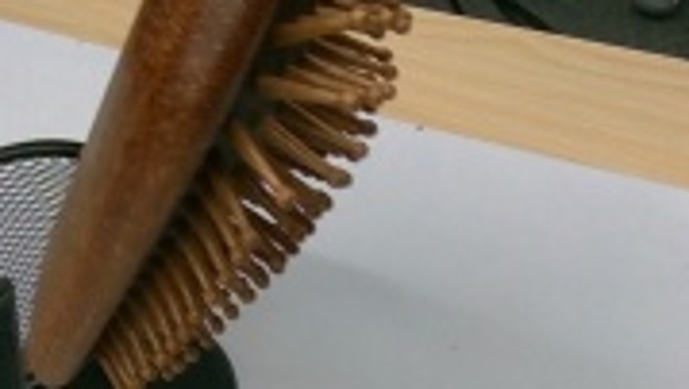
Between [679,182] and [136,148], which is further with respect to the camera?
[679,182]

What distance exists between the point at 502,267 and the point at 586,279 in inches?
1.22

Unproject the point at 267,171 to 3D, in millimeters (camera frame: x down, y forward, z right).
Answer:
(-3, 118, -11)

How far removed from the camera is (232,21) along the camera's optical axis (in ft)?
0.359

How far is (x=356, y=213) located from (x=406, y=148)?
0.040 m

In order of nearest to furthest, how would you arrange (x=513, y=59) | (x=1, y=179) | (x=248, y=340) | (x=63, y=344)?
(x=63, y=344), (x=1, y=179), (x=248, y=340), (x=513, y=59)

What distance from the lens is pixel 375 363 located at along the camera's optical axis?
0.971 feet

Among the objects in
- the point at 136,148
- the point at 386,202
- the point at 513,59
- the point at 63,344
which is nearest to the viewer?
the point at 136,148

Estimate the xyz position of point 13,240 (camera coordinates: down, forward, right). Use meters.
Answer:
(0.015, 0.269, -0.106)

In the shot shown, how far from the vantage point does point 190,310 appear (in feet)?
0.464

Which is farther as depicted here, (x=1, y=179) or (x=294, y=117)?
(x=1, y=179)

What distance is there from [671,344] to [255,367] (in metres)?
0.146

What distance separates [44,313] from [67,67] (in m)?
0.300

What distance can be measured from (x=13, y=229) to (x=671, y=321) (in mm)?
222

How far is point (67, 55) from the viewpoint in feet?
1.466

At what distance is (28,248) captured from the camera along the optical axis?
274 millimetres

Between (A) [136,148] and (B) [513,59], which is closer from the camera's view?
(A) [136,148]

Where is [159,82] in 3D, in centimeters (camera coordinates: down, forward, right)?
(-1.4, 11.0, -2.4)

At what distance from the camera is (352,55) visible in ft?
0.412

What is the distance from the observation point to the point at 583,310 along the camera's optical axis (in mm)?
296

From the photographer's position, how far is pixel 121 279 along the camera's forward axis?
5.41 inches

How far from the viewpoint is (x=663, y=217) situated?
31.6 centimetres
